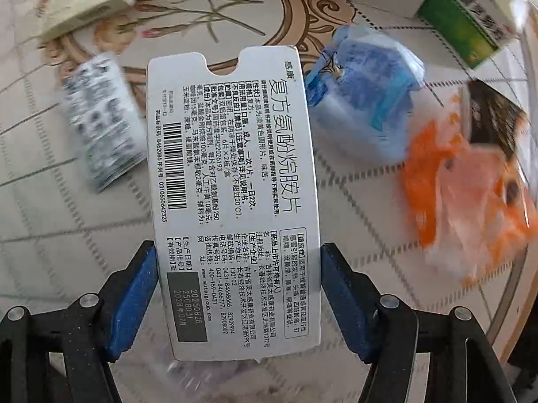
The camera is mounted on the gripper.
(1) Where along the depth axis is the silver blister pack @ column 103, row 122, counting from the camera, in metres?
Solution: 0.174
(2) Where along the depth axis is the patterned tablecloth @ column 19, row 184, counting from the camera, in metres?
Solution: 0.178
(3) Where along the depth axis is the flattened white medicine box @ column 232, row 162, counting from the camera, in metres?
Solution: 0.121
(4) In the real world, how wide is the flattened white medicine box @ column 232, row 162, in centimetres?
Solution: 7.4
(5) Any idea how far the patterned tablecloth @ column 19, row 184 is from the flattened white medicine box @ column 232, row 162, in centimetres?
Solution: 18.8
